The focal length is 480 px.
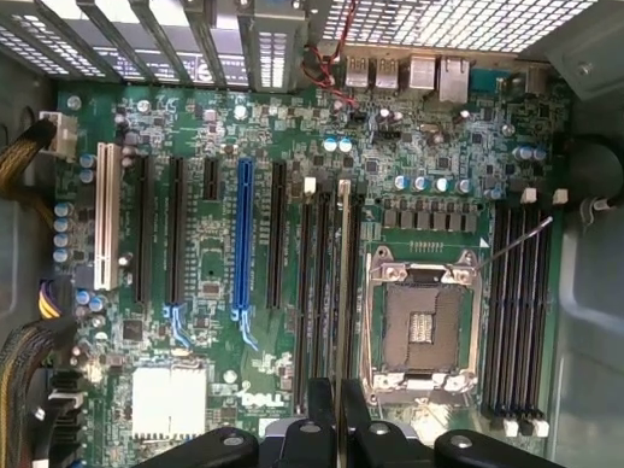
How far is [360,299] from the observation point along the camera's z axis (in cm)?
30.0

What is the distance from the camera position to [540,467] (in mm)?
90

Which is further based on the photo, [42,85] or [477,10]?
[42,85]

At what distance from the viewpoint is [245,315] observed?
11.11 inches

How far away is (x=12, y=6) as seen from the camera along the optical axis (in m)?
0.18

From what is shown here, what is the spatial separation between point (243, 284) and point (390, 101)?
14.4cm

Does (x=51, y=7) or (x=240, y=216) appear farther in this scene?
(x=240, y=216)

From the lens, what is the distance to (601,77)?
0.23 m

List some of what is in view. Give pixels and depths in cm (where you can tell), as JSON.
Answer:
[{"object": "socket", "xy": [424, 327], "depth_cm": 30.3}, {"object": "ram", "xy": [345, 290]}]

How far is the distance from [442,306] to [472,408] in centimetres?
7.1

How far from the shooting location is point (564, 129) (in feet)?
1.02

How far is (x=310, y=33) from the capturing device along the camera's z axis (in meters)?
0.24

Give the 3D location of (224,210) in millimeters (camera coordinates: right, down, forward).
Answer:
(-54, -14, 293)

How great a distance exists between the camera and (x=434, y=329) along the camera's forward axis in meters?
0.30

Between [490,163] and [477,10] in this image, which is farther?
[490,163]

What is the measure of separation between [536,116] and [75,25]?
26.8 centimetres

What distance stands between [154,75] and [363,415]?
226 millimetres

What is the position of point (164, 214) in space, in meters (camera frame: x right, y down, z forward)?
(-0.091, -0.012, 0.289)
